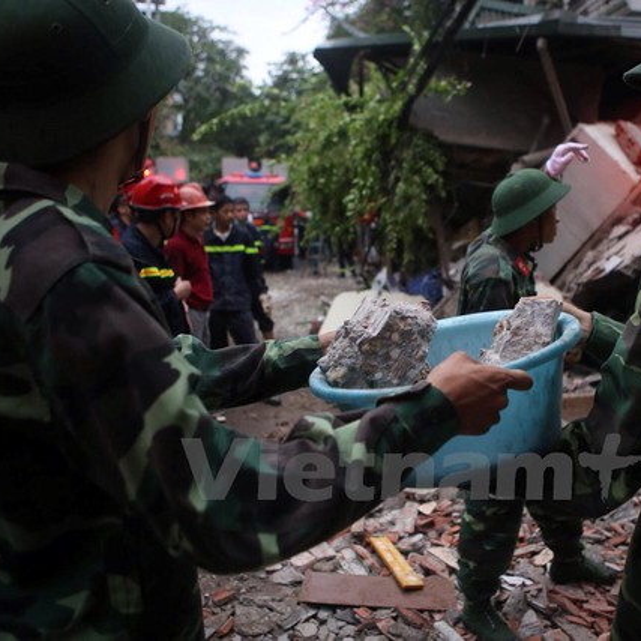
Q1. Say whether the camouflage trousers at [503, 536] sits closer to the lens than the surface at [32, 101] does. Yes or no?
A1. No

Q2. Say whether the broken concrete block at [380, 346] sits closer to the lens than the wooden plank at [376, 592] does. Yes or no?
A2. Yes

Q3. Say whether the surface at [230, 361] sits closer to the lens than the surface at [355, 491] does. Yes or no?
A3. No

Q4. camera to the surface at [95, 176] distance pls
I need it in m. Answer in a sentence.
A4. From where the picture was taken, the surface at [95, 176] is about 1.66 meters away.

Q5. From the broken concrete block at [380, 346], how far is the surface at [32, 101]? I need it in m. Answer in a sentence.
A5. Measured in 3D, the distance from the broken concrete block at [380, 346] to the surface at [32, 101] is 0.76 meters.

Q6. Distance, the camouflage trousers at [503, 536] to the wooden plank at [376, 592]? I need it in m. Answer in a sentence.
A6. The wooden plank at [376, 592] lies at a distance from the camouflage trousers at [503, 536] of about 0.54 meters.

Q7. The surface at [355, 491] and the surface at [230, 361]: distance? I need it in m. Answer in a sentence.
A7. The surface at [230, 361] lies at a distance from the surface at [355, 491] of about 0.55 meters.

